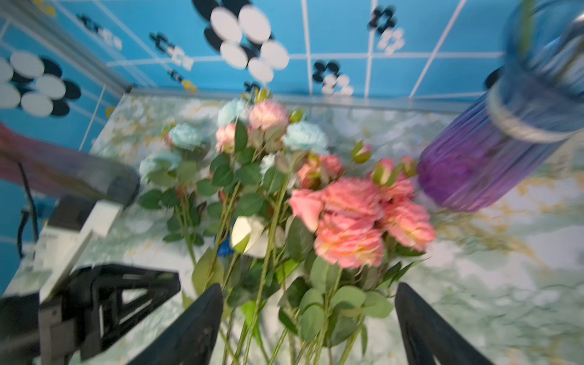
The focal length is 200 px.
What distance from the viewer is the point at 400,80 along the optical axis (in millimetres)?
376

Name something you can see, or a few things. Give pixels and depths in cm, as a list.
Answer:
- blue-purple vase (474, 163): 21.2 cm

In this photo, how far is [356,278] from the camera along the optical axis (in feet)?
0.83

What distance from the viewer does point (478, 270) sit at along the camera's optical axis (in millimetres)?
275

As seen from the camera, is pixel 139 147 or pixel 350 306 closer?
pixel 350 306

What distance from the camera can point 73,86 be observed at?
1.719ft

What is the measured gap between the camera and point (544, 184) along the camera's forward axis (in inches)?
11.73

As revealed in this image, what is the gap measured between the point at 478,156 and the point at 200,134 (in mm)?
466

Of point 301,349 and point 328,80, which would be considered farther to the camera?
point 328,80

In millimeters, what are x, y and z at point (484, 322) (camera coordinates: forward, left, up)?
(255, -226, -168)

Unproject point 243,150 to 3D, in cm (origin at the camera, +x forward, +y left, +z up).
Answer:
(31.4, 9.2, 4.1)

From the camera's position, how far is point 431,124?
1.208 ft

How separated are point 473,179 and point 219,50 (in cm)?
47.3

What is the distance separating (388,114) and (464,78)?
0.12m

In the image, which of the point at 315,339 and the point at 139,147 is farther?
the point at 139,147

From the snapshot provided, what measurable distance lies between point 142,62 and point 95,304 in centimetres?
51.3

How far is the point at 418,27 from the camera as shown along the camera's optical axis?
296 mm

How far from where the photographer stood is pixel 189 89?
53.6 centimetres
